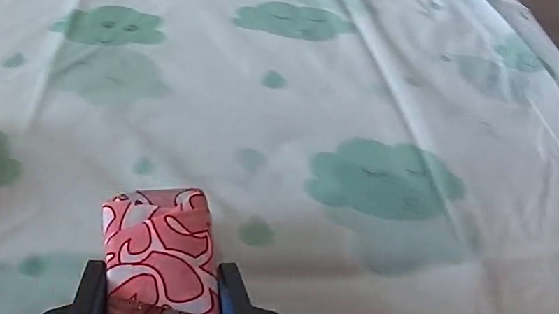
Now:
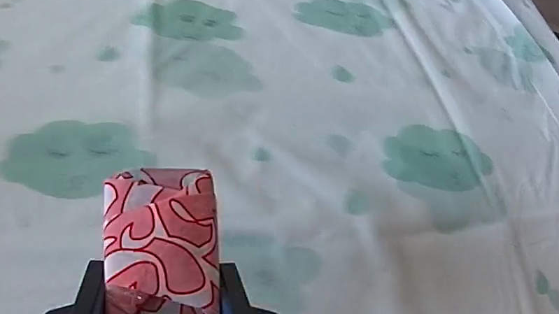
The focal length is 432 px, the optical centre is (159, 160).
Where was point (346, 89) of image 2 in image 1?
[275, 97]
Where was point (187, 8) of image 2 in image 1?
[111, 13]
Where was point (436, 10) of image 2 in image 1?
[411, 16]
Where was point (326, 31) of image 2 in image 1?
[265, 35]
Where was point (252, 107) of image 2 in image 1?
[150, 114]
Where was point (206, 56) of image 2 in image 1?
[115, 61]
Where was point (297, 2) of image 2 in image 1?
[240, 7]
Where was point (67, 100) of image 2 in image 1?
out of view
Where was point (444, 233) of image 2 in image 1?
[383, 276]
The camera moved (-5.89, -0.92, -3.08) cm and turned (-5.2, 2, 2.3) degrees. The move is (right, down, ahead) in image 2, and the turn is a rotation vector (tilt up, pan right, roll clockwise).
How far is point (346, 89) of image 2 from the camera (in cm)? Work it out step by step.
Match in image 1: (275, 97)
Lens distortion: too large to triangulate
Depth by eye ≈ 22.1 cm
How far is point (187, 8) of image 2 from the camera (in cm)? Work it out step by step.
Match in image 1: (111, 13)
Lens distortion: too large to triangulate
Depth by eye ≈ 26.7 cm
